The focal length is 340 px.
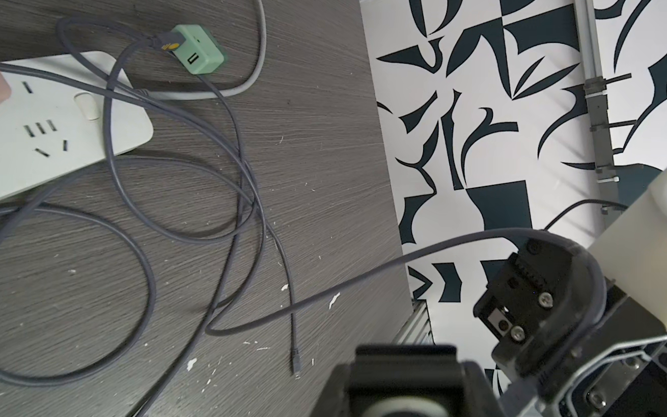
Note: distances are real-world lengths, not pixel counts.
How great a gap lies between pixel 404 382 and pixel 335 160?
556 mm

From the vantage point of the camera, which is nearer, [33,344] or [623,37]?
[33,344]

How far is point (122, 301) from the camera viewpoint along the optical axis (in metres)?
0.333

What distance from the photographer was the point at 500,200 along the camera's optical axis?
72.4cm

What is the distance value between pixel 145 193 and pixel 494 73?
0.667 metres

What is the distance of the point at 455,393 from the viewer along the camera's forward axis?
0.235 ft

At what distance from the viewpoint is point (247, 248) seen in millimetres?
440

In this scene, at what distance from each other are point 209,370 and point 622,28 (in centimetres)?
82.4

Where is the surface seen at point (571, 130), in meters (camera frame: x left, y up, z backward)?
(-0.488, 0.150, -0.617)

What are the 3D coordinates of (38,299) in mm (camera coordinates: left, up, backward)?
(202, -59, -291)

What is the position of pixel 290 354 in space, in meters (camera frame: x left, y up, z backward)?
(0.051, -0.180, -0.480)

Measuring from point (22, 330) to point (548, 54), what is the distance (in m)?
0.815

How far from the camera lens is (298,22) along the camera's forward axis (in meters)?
0.570

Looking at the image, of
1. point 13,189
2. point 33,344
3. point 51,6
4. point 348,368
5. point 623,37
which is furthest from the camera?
point 623,37

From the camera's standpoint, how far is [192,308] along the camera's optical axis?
0.381 meters

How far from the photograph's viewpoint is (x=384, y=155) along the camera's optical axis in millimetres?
786

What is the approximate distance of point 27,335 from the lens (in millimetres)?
285

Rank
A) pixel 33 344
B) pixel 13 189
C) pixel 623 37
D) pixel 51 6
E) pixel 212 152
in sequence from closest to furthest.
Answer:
1. pixel 13 189
2. pixel 33 344
3. pixel 51 6
4. pixel 212 152
5. pixel 623 37

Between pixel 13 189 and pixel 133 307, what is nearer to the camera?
pixel 13 189

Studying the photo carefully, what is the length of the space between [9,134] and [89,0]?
14.2 cm

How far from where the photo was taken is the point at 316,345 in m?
0.527

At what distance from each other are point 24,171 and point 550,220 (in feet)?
2.571

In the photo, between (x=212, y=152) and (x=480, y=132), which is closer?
(x=212, y=152)
